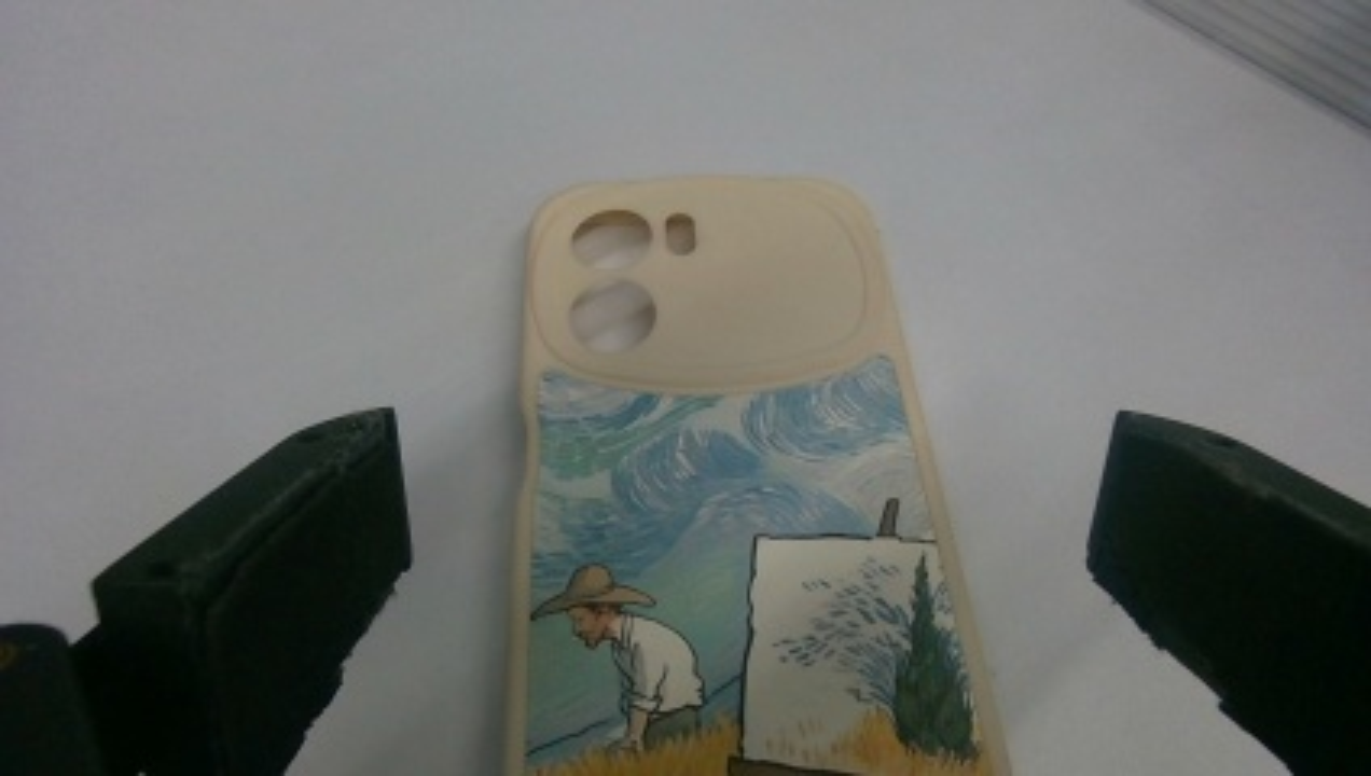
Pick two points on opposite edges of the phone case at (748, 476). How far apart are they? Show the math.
True span ≈ 7.9 cm
Opposite edges: (525, 476), (936, 476)
Span in pixels = 936 − 525 = 411 px
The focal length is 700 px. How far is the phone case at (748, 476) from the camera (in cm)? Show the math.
Depth = focal length × true span ÷ span in pixels = 700 × 7.9 ÷ 411 = 13.5 cm
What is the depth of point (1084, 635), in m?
0.13
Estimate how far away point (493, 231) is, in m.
0.18
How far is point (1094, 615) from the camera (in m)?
0.14
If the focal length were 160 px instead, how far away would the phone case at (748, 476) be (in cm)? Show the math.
Depth = focal length × true span ÷ span in pixels = 160 × 7.9 ÷ 411 = 3.1 cm
